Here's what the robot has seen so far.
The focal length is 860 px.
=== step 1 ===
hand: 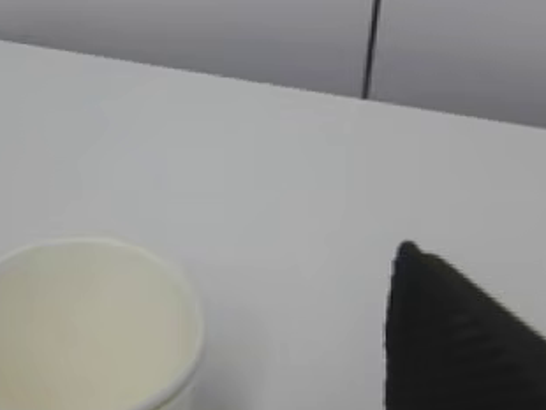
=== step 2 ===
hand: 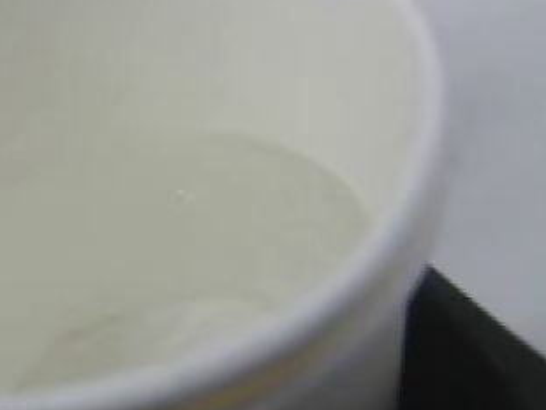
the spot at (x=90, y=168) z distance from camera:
12 centimetres
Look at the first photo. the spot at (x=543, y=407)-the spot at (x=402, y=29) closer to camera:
the spot at (x=543, y=407)
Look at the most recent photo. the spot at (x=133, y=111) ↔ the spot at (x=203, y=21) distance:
2 centimetres
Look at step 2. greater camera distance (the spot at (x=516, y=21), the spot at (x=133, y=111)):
the spot at (x=516, y=21)
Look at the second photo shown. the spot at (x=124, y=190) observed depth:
13 centimetres
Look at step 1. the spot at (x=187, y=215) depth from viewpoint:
42 centimetres
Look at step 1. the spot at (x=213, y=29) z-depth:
55 centimetres
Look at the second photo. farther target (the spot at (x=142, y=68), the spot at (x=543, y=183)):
the spot at (x=543, y=183)
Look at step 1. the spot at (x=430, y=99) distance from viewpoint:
55 centimetres
